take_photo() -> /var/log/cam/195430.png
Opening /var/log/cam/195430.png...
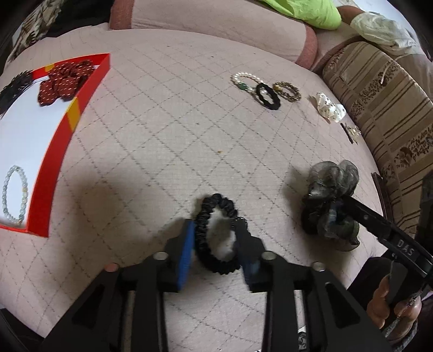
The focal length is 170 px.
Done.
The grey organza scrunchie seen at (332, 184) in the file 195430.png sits 0.14 m from the camera.
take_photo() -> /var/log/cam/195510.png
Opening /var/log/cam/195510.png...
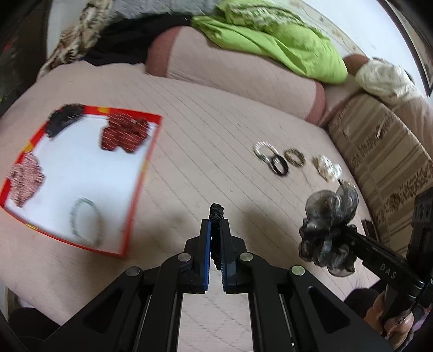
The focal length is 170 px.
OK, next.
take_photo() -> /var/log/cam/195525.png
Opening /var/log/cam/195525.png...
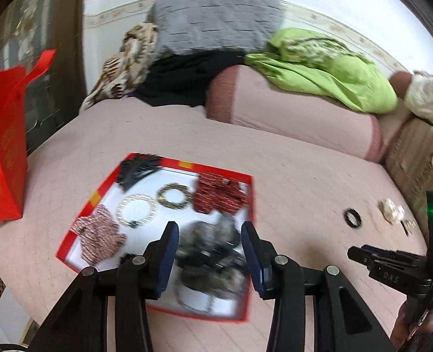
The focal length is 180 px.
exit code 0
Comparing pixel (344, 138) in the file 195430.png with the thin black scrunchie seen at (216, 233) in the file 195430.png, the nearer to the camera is the thin black scrunchie seen at (216, 233) in the file 195430.png.
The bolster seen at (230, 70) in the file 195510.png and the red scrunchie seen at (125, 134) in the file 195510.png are 0.47 m apart.
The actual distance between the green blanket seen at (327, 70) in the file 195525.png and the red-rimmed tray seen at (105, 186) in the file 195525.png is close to 0.79 m.
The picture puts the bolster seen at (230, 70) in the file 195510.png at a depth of 0.51 m.
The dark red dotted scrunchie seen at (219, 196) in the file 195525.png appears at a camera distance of 0.28 m.
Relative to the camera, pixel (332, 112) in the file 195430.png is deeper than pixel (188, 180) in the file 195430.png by 0.13 m.
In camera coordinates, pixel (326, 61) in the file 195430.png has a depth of 0.46 m.
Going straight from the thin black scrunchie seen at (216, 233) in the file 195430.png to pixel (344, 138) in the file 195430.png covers 0.39 m.
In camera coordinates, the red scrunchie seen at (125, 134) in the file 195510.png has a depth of 0.23 m.
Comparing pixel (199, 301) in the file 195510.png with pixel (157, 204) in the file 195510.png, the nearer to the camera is pixel (199, 301) in the file 195510.png.
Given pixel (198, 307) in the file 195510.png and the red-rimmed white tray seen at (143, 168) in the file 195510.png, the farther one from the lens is the red-rimmed white tray seen at (143, 168) in the file 195510.png.
